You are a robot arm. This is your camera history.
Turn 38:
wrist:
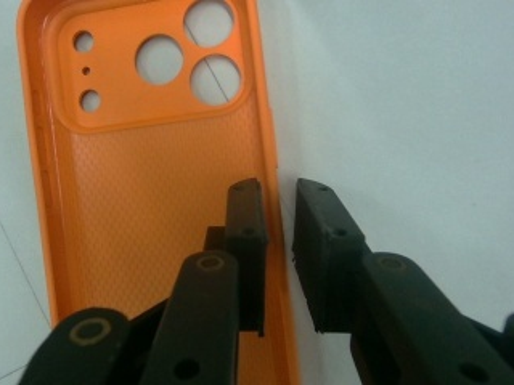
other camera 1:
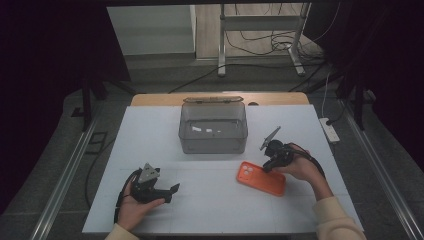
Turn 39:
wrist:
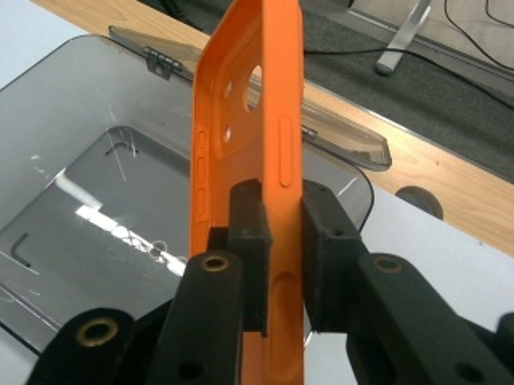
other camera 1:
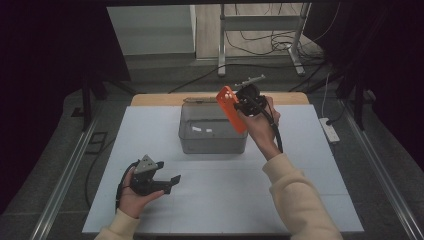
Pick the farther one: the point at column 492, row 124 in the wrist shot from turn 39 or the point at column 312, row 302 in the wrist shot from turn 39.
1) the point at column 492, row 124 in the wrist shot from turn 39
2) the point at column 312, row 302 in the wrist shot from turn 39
1

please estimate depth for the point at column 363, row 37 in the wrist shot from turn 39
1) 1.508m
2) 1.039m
1

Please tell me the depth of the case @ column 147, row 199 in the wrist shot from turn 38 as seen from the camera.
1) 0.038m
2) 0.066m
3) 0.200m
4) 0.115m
4

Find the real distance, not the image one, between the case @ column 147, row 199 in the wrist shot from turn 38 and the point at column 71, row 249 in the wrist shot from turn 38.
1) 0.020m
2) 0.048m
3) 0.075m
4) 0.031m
4

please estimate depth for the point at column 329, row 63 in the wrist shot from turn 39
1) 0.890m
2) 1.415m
2

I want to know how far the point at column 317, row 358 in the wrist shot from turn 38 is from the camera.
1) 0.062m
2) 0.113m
2

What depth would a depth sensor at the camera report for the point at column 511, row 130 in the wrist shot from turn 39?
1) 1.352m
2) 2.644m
1

